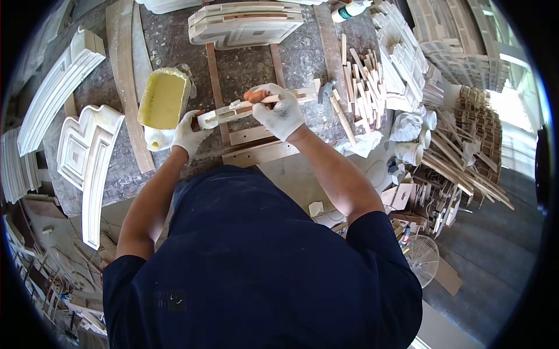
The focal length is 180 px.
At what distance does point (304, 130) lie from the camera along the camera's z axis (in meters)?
0.331

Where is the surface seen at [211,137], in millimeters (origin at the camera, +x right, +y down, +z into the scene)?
(-218, -117, 596)

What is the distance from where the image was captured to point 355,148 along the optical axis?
1.332 m

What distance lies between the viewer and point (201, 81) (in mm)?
516

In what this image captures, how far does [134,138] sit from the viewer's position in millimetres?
477

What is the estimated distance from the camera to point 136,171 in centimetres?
51.4

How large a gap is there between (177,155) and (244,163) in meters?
0.271

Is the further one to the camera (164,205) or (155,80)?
(155,80)

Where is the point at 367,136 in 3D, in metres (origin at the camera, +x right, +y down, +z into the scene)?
(0.736, -0.267, 1.265)

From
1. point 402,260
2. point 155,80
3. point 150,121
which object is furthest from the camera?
point 150,121

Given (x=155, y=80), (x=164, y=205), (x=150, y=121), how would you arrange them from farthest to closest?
(x=150, y=121) → (x=155, y=80) → (x=164, y=205)

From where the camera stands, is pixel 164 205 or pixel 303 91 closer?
pixel 164 205

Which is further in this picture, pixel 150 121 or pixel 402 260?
pixel 150 121

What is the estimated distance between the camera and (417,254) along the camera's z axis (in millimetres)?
1325

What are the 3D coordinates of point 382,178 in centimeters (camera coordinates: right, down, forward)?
(152.3, 10.6, 220.7)

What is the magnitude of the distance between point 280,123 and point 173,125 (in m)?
0.393

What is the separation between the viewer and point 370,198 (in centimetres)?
31.6

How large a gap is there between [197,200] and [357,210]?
317mm

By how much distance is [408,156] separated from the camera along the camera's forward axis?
1.878 meters

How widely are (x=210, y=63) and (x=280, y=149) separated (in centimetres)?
39.9

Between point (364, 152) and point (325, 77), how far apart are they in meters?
0.823

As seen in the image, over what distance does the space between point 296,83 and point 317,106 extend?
0.449 feet

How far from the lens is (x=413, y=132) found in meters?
1.771
